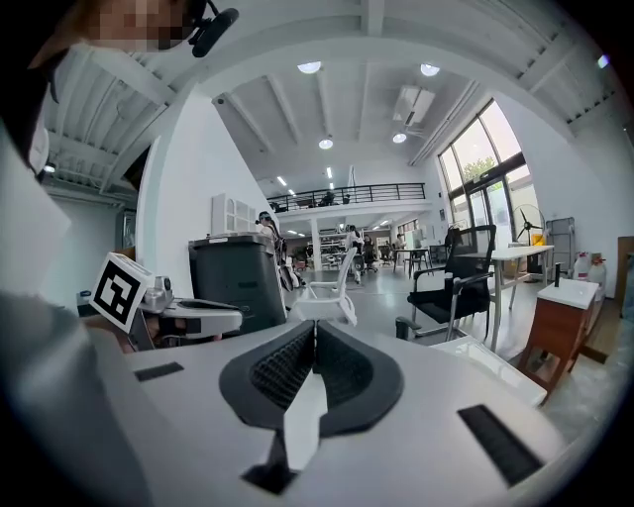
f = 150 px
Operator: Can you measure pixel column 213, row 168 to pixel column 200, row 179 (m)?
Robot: 0.40
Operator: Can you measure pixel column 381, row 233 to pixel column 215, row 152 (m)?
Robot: 6.51
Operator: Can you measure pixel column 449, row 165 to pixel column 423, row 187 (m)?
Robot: 1.45
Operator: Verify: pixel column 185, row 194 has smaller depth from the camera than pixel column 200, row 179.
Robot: Yes.
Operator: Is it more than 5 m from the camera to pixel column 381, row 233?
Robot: Yes.
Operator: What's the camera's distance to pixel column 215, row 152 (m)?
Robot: 1.94
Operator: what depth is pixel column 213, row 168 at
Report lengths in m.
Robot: 1.92
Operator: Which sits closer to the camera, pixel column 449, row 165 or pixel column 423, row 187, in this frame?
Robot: pixel column 449, row 165
